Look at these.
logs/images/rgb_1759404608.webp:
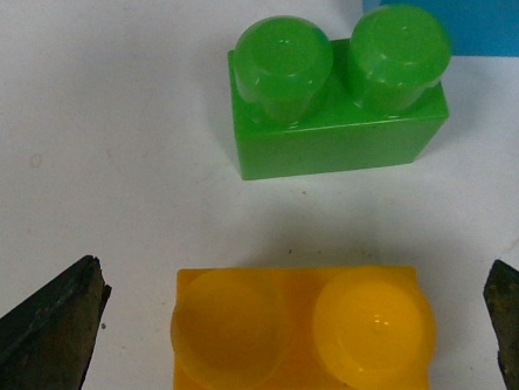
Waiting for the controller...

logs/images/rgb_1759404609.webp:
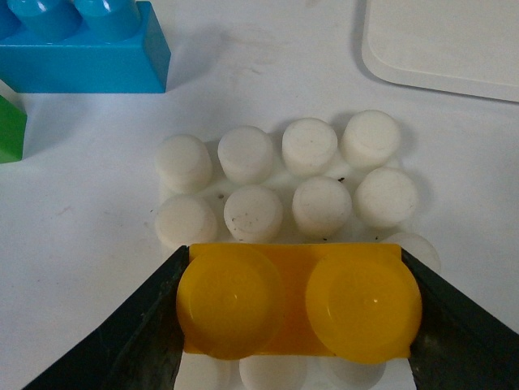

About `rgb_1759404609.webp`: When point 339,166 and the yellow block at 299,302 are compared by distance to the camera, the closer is the yellow block at 299,302.
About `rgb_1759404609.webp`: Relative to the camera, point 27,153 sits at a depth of 0.182m.
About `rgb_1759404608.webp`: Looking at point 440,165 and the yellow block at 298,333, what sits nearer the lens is the yellow block at 298,333.
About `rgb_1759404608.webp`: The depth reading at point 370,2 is 0.178m.
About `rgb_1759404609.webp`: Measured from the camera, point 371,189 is 0.147m away.
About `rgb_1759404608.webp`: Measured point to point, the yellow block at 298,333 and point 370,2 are 0.129m apart.
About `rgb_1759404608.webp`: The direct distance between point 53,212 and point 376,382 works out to 0.126m.
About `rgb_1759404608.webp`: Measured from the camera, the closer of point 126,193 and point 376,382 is point 376,382.
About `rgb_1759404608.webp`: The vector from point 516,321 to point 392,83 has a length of 0.063m.
